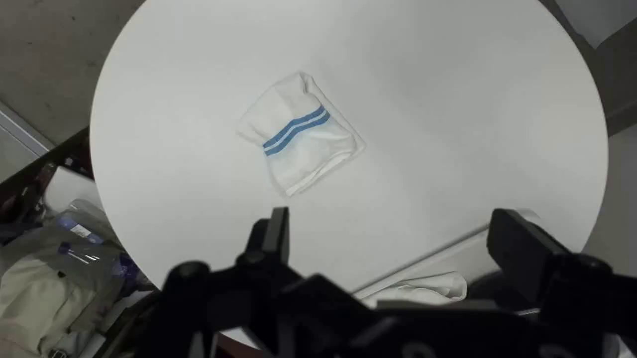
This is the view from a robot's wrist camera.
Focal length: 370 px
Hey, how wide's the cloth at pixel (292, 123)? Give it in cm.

14.5 cm

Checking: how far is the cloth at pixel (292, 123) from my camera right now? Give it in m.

0.594 m

